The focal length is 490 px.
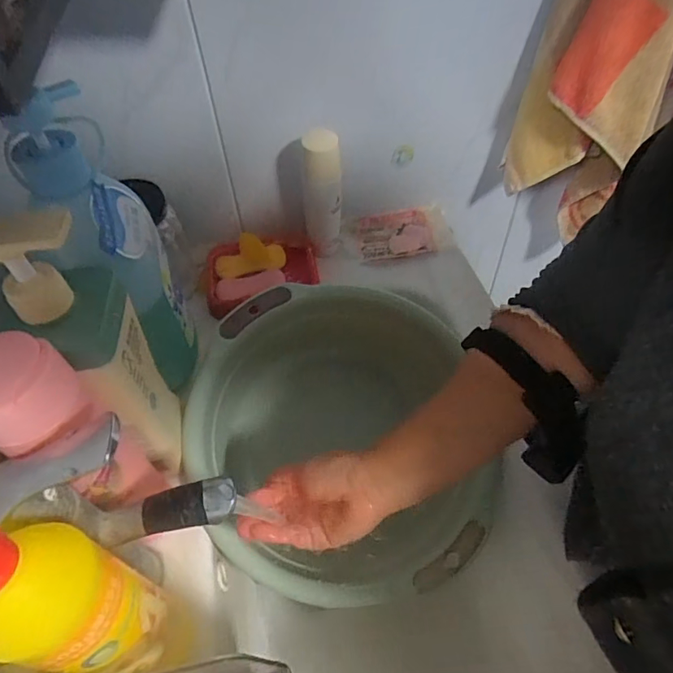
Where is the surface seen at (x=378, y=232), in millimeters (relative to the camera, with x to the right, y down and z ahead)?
(58, -144, 671)

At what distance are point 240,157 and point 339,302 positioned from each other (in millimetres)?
214

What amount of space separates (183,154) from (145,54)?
0.362 feet

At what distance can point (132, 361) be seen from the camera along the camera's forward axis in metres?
0.360

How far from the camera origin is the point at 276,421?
561 mm

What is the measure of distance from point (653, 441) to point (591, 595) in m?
0.134

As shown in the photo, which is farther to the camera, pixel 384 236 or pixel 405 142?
pixel 384 236

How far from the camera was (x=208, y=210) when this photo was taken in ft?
2.005

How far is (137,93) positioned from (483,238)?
1.646 feet

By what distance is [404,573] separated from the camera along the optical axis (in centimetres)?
43.0

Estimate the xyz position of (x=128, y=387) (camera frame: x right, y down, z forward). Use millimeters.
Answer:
(-155, 38, 362)

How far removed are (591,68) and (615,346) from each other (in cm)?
33.7

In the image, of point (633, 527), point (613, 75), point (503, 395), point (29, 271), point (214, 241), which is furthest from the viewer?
point (214, 241)

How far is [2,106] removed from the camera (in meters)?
0.223

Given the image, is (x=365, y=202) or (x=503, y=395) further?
(x=365, y=202)

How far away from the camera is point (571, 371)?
0.342 m

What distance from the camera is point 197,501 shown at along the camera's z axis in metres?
0.315

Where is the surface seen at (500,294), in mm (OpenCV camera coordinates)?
(288, -74, 855)

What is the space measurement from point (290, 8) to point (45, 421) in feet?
1.203

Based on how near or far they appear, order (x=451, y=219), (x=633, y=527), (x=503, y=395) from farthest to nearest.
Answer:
(x=451, y=219)
(x=503, y=395)
(x=633, y=527)

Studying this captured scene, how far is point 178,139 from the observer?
0.553m

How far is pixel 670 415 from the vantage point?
0.754 ft
